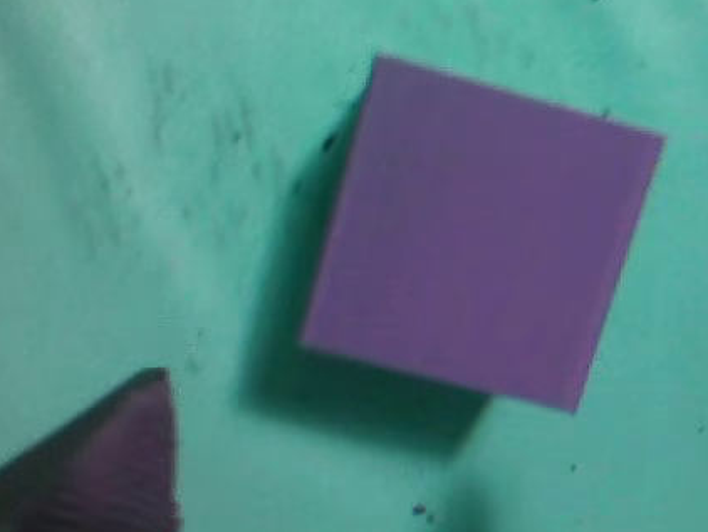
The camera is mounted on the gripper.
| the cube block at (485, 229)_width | 5.3 centimeters |
